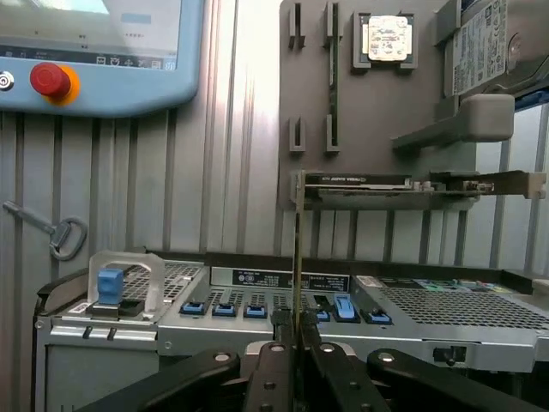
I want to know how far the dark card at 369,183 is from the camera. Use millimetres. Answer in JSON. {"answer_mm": 282}
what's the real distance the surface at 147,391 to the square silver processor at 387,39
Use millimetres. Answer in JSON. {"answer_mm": 361}
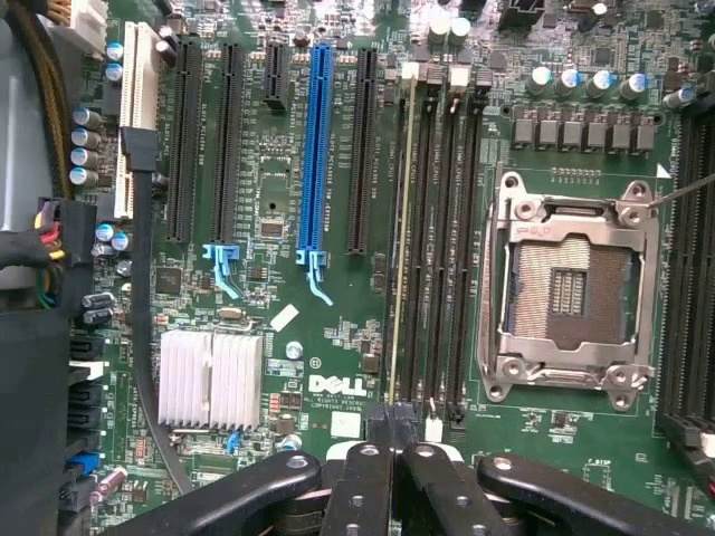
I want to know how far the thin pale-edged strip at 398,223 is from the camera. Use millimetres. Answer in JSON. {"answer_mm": 198}
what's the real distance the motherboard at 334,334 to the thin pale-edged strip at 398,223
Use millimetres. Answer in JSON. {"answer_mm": 58}
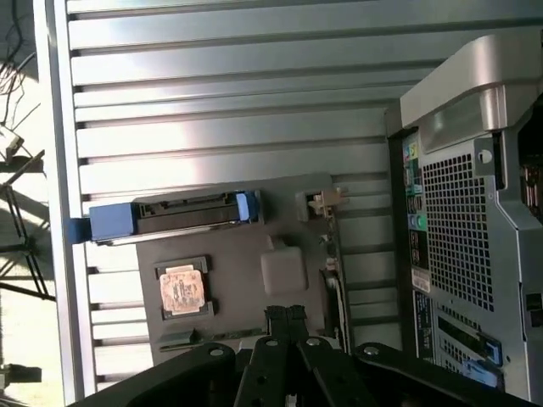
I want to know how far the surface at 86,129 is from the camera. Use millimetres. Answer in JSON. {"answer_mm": 365}
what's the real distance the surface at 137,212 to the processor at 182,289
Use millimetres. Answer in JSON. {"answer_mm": 156}
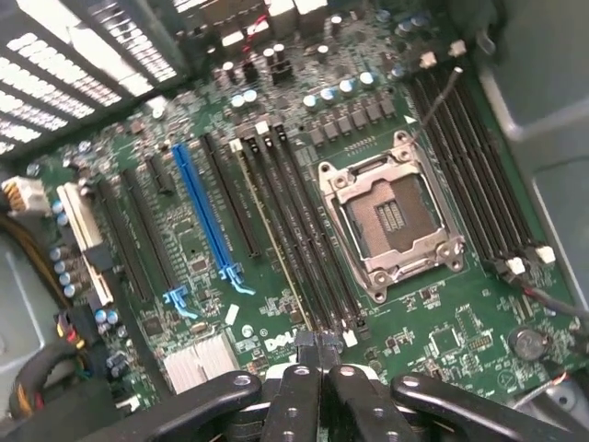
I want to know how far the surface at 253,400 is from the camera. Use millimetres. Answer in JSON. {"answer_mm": 95}
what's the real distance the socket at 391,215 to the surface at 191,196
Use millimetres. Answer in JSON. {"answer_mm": 137}
